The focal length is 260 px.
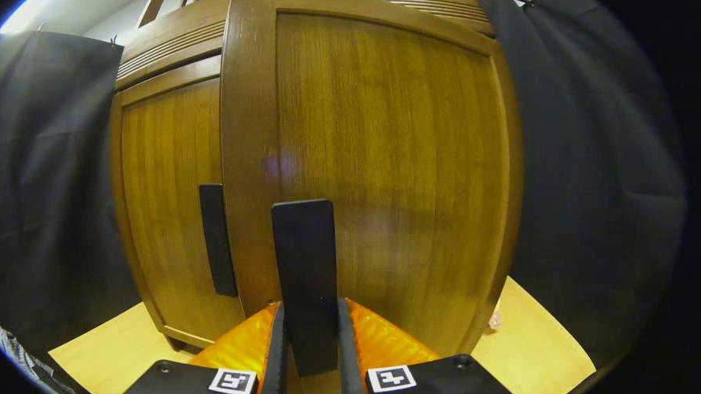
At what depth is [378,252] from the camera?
6.81 inches

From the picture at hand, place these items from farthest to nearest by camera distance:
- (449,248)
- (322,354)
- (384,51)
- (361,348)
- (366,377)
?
(449,248)
(384,51)
(322,354)
(361,348)
(366,377)

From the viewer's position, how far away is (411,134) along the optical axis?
171mm

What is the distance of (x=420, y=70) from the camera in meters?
0.164

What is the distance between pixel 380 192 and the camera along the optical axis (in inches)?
6.65

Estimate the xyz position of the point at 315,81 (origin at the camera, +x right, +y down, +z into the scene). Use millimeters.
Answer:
(-20, -85, 146)

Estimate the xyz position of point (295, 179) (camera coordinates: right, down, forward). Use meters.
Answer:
(-0.033, -0.012, 0.148)

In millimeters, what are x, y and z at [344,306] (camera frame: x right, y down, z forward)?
(-1, 69, 129)

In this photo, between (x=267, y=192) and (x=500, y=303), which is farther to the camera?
(x=500, y=303)

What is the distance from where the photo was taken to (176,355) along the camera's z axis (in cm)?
35.1

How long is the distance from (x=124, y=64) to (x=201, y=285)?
442 millimetres

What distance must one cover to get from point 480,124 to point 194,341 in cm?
57.4

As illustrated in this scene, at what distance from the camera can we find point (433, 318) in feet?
0.683

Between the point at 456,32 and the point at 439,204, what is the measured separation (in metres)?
0.175

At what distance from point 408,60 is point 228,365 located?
0.749 feet

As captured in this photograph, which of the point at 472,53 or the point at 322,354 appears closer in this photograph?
the point at 322,354

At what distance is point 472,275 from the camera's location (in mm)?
216

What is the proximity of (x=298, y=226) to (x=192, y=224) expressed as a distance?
0.810 ft

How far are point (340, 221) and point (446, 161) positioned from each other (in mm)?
98

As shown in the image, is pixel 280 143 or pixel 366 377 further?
pixel 280 143

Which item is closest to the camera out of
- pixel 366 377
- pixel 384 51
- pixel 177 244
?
pixel 366 377

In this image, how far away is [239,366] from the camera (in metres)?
0.067

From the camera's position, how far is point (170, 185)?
10.84 inches
